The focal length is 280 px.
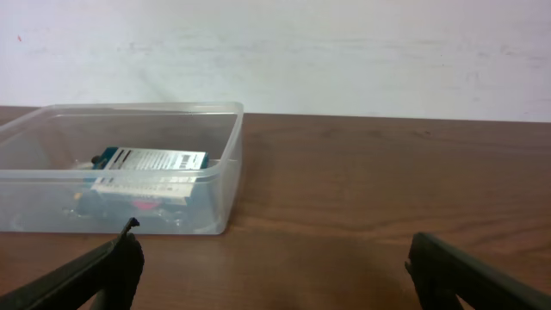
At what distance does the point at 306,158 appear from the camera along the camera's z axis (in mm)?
461

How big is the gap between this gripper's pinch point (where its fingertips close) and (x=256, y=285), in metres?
0.197

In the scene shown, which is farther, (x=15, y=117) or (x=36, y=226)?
(x=15, y=117)

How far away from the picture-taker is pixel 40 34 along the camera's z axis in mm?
607

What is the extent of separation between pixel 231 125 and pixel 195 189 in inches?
6.34

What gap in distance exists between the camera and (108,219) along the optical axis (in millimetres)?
314

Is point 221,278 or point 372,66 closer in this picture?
point 221,278

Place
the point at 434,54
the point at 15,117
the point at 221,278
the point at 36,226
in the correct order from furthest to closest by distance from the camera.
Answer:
1. the point at 15,117
2. the point at 434,54
3. the point at 36,226
4. the point at 221,278

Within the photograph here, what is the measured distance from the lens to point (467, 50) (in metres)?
0.509

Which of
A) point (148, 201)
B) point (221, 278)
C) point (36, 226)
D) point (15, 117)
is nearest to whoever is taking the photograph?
point (221, 278)

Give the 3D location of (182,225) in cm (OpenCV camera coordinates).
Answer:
(-10.2, 8.1, 31.5)

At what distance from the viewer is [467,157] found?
451 mm

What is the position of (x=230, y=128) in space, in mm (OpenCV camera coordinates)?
(-65, -38, 427)

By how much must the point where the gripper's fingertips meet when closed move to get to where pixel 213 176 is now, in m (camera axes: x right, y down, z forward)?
(-0.060, -0.012, 0.185)

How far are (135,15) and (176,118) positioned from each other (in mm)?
288

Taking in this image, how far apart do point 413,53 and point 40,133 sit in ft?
2.079

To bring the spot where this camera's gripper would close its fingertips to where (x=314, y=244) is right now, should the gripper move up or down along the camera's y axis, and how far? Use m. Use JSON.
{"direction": "down", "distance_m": 0.066}

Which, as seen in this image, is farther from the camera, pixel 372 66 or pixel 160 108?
pixel 372 66

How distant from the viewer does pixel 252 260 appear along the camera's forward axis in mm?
294

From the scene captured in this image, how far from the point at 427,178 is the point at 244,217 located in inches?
10.64

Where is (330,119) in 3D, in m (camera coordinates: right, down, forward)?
(0.122, -0.073, 0.595)

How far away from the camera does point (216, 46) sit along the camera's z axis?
566 mm

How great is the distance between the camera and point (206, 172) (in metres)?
0.280

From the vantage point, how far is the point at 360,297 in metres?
0.255

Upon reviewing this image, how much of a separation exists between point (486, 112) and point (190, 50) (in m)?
0.620

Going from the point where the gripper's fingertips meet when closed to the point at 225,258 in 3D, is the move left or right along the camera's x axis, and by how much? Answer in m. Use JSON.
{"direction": "left", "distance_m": 0.050}

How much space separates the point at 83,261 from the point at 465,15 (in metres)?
0.623
